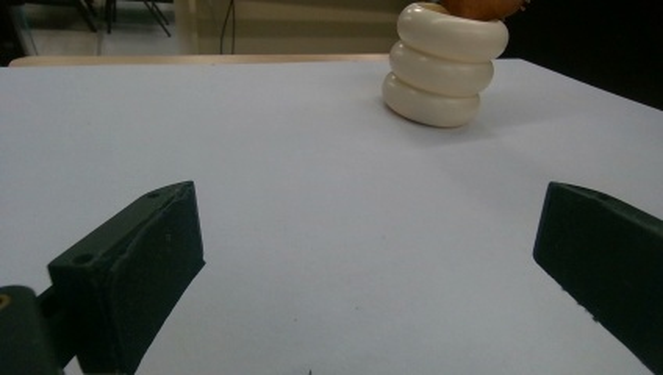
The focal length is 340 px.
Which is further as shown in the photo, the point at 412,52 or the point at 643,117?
the point at 643,117

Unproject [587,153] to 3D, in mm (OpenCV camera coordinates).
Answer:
(262, -35, 345)

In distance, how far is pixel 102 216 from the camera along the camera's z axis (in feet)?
0.600

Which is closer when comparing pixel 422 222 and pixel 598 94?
pixel 422 222

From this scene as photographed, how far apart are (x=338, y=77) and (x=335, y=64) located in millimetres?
52

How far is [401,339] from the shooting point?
151 mm

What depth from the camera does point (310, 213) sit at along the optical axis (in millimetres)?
211

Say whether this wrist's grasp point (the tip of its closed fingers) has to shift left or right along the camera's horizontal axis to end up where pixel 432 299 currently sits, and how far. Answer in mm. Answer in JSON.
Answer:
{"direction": "right", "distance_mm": 41}

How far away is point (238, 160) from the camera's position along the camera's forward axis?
0.247 meters

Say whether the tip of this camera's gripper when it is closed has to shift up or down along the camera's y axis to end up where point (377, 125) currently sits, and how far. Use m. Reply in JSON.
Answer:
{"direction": "up", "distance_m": 0.062}

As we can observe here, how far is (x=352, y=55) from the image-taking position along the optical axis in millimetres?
573

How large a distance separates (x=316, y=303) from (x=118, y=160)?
0.551 feet

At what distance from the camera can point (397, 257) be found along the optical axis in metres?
0.192

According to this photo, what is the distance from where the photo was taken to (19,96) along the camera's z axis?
276 mm

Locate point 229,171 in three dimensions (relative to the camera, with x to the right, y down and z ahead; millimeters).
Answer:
(-71, -12, 234)

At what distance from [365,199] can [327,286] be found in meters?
0.078

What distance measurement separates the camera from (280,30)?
151.1 centimetres

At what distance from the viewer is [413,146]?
304mm

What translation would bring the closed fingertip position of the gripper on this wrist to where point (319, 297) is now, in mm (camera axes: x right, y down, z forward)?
(-16, 51, 52)

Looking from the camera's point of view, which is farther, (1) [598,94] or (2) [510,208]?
(1) [598,94]

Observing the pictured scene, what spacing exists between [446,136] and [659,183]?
0.198 metres

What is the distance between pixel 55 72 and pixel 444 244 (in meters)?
0.382

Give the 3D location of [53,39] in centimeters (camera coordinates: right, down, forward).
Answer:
(-196.5, -104.8, 238.3)

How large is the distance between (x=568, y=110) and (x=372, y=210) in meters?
0.388

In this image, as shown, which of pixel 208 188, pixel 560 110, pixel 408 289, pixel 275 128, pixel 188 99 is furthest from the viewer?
pixel 560 110

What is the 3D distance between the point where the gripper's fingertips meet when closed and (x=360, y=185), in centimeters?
13.2

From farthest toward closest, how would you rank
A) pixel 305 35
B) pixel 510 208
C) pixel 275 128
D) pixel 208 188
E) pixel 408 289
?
pixel 305 35, pixel 275 128, pixel 510 208, pixel 208 188, pixel 408 289
